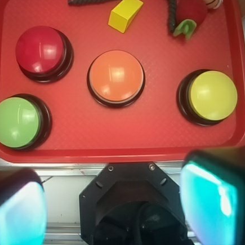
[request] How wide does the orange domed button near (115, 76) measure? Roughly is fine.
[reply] 8 cm
